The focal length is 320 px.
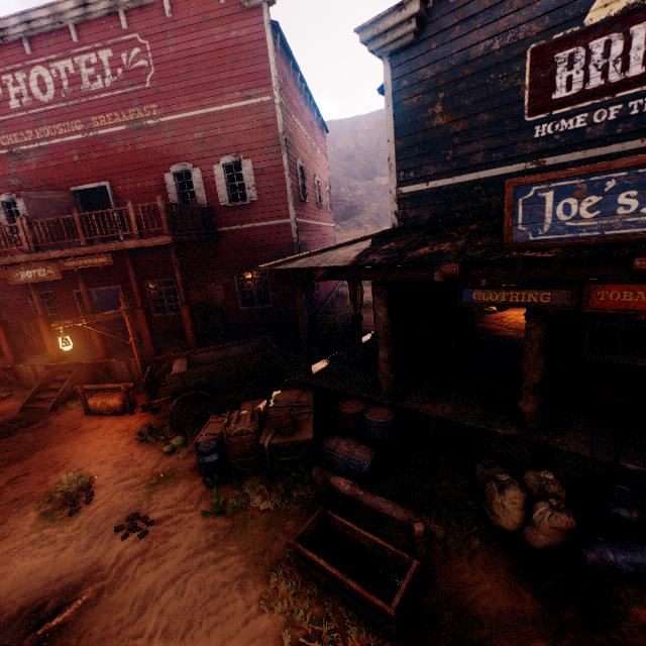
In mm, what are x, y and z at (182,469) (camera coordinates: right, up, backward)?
(-2905, -3030, -6664)

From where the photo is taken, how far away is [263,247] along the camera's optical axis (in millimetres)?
12391

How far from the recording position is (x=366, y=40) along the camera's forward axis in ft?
21.0

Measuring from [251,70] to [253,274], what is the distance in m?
6.86

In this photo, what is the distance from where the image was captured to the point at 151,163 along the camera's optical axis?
12180mm

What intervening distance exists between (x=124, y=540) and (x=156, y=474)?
60.2 inches

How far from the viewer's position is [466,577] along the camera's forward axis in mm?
4016

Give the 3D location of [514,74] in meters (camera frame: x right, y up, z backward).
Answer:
(3.17, 4.13, -5.36)

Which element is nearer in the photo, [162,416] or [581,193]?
[581,193]

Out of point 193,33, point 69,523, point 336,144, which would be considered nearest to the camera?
point 69,523

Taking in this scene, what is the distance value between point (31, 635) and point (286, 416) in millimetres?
4313

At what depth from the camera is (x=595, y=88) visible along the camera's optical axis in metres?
4.81

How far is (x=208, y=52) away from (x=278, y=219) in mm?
5809

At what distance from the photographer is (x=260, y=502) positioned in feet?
18.3

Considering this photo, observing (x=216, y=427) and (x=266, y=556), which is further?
(x=216, y=427)

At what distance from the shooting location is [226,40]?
10719 millimetres

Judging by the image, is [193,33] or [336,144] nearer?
[193,33]

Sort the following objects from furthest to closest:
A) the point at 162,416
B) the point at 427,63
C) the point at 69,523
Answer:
the point at 162,416 > the point at 427,63 > the point at 69,523

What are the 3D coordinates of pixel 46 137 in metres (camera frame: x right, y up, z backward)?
(-10.72, 7.19, -12.55)

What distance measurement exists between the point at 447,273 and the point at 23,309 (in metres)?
18.7

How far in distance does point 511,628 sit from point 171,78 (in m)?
16.0

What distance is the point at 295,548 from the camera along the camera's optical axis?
421cm

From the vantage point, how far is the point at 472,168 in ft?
20.0
